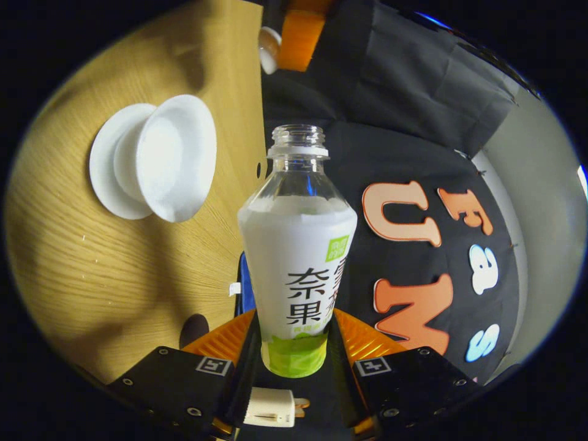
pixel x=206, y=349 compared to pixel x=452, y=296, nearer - Pixel x=206, y=349.
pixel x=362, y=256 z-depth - 0.561 m.
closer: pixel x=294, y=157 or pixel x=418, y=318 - Pixel x=294, y=157.
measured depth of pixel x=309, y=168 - 0.091 m.
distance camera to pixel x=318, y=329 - 0.104 m.
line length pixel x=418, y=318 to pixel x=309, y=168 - 0.630 m.
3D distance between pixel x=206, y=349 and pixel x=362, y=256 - 0.548 m.
